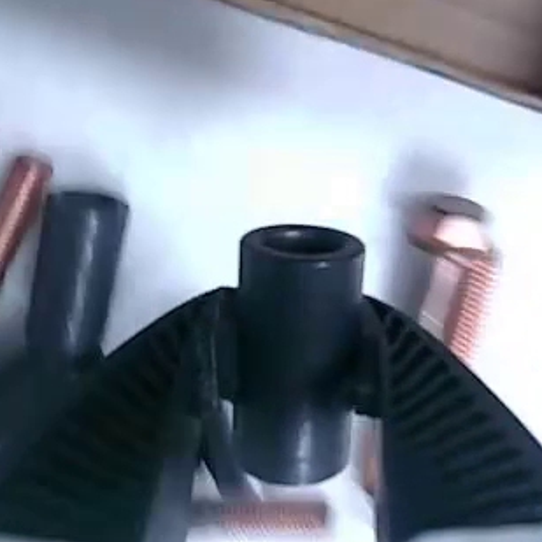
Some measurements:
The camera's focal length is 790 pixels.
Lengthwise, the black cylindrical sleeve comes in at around 4.3 centimeters.
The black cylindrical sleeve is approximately 1.9 centimeters in width.
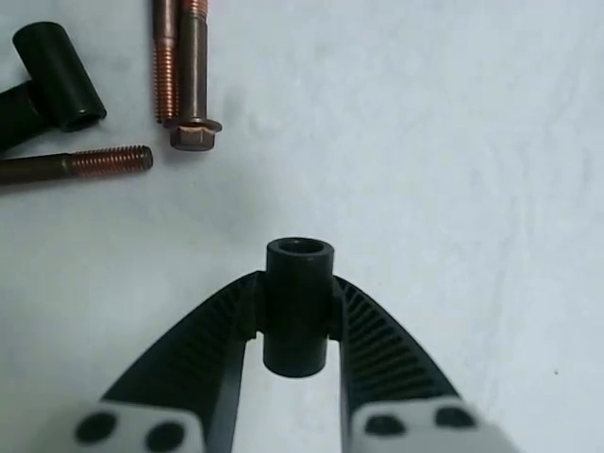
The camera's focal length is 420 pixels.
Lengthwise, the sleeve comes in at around 4.2 centimeters.
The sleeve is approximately 2.0 centimeters in width.
